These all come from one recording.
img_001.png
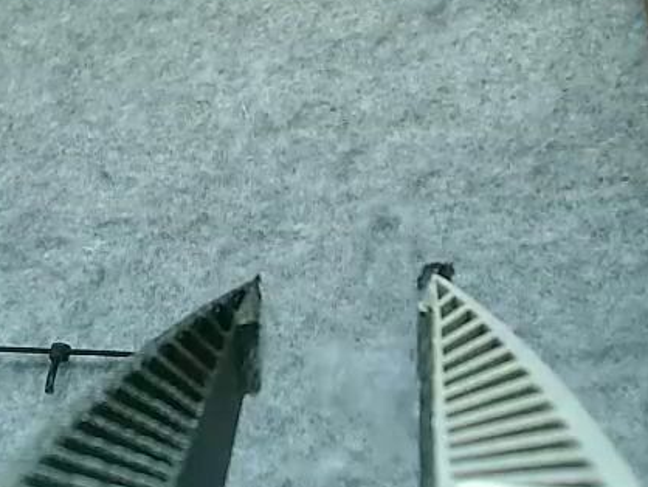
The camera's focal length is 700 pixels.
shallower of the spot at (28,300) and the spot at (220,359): the spot at (220,359)
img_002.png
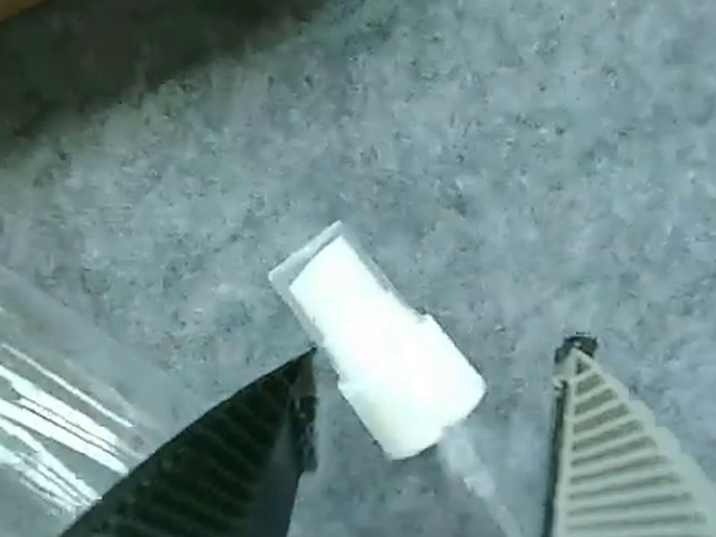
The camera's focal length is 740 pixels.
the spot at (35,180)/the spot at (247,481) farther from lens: the spot at (35,180)
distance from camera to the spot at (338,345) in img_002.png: 0.14 m
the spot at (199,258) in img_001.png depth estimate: 0.21 m
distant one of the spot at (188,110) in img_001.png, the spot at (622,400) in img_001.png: the spot at (188,110) in img_001.png
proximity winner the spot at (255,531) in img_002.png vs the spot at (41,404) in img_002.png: the spot at (255,531) in img_002.png
